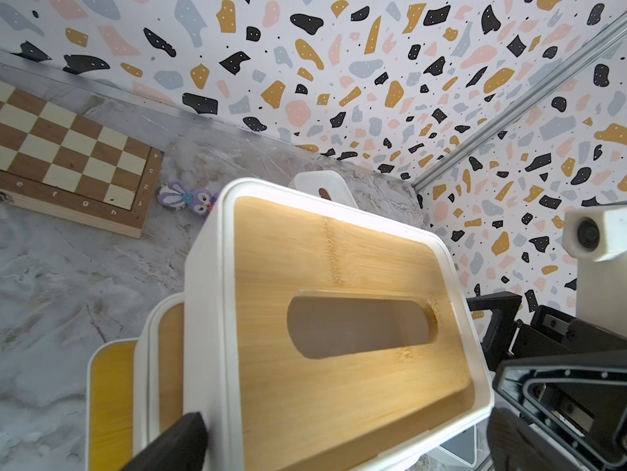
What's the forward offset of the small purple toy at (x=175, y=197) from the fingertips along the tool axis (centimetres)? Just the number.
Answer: 32.9
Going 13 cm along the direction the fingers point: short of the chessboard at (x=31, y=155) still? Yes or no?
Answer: Yes.
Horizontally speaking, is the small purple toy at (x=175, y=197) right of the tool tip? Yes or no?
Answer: No.
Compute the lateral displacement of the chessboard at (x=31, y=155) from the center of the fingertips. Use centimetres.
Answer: 33.8 to the left
